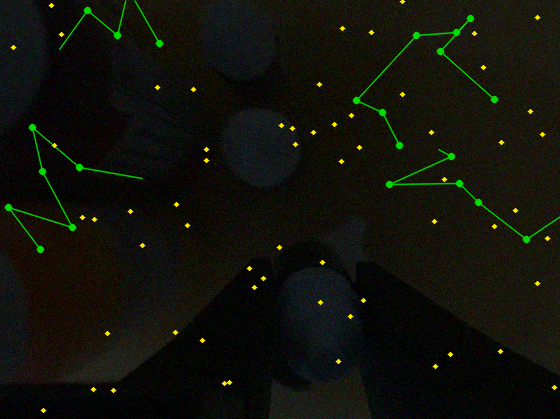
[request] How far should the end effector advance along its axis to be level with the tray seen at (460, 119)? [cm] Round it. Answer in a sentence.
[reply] It's 5 cm.
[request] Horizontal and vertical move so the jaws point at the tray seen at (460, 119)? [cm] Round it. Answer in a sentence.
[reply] Correction is 4 cm to the right and 3 cm up.
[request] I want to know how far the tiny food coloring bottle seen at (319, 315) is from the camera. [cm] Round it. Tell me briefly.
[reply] Somewhere near 8 cm.
